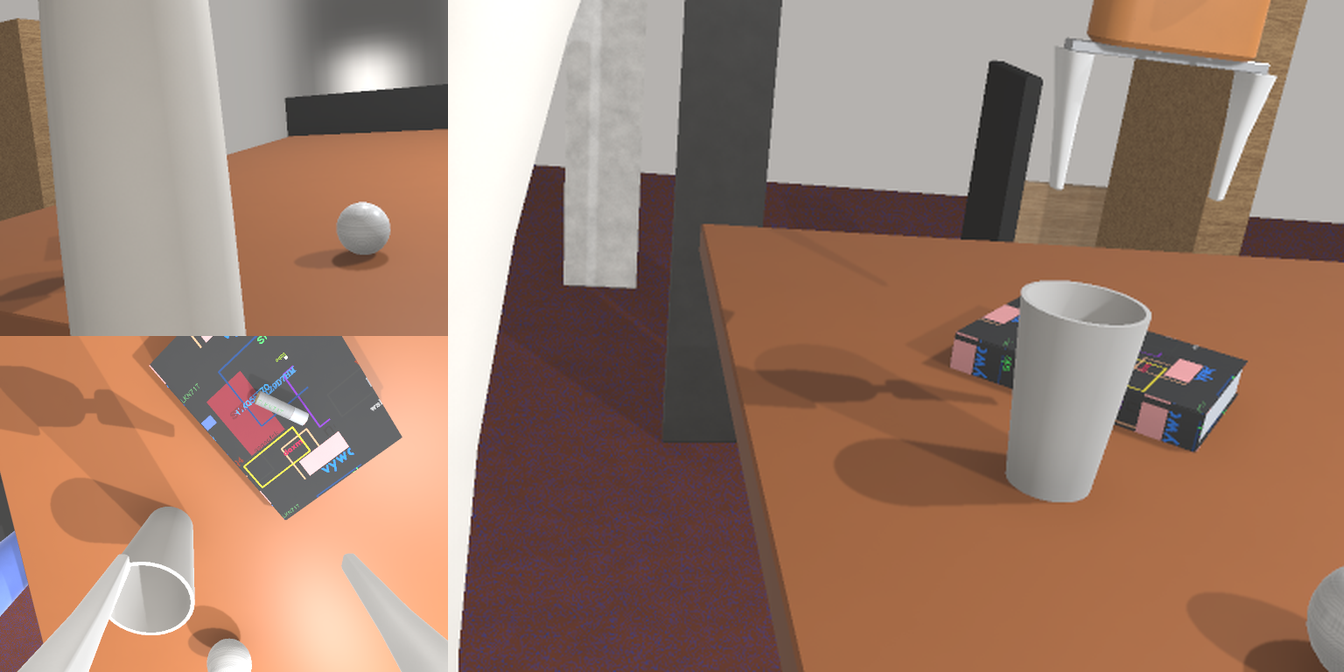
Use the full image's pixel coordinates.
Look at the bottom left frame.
Let me know the depth of the cup seen at x=156, y=588. (in m) Tell me briefly. About 0.269m.
Identify the one closer to the camera: the book seen at x=269, y=437 or the ball seen at x=229, y=657. Tell me briefly. I'd say the book.
Does the camera see the spot at x=228, y=509 from a shorter distance than the battery seen at x=280, y=408? Return a boolean. false
Estimate depth: the spot at x=111, y=378. (in m) Tell me briefly. Its depth is about 0.254m.
